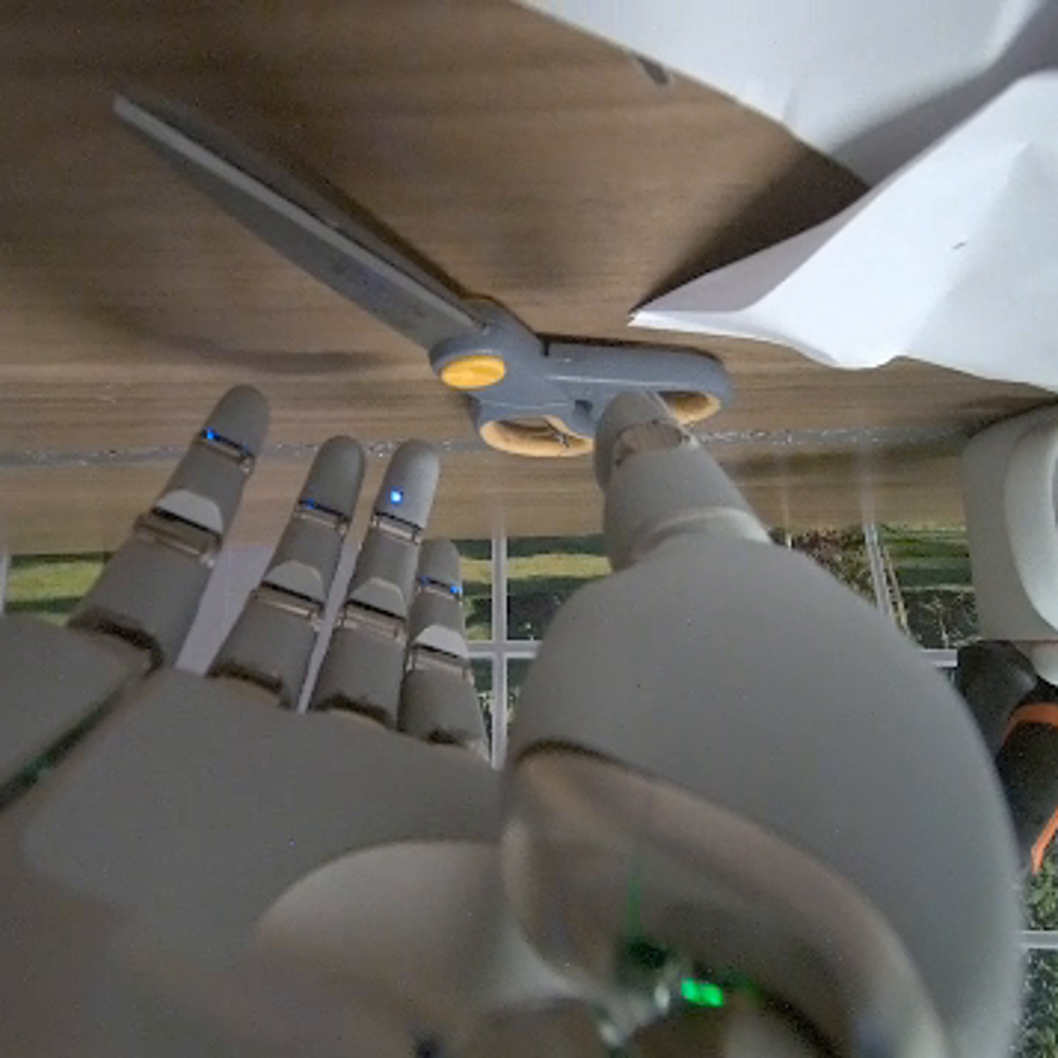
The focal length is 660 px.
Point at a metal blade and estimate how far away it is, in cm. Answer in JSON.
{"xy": [303, 223], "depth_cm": 11.3}
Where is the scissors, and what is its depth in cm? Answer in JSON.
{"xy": [540, 383], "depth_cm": 18.4}
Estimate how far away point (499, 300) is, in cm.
16.7
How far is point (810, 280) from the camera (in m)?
0.13
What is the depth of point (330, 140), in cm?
11.1
